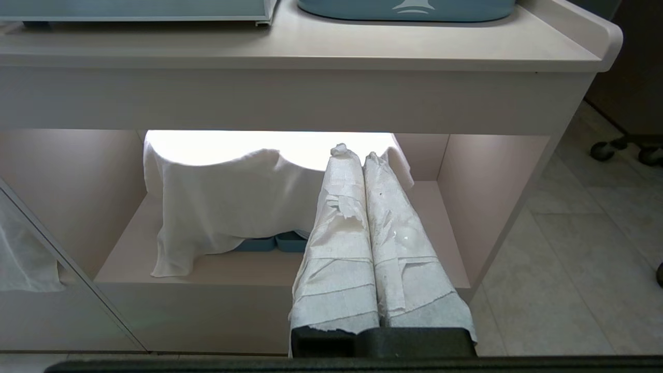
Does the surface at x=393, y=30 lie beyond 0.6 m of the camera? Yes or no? No
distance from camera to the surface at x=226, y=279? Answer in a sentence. It's roughly 0.726 m from the lens.
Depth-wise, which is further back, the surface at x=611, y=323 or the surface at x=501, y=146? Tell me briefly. Looks like the surface at x=611, y=323.
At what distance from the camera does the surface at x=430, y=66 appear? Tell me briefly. Depth: 0.379 m.
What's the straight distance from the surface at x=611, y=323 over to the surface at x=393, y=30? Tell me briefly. 1.262 m
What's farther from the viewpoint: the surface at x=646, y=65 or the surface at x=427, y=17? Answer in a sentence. It's the surface at x=646, y=65.
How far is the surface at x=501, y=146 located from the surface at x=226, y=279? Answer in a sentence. It's about 0.606 m.
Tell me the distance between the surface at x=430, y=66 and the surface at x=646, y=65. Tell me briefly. 2.042 m or so.
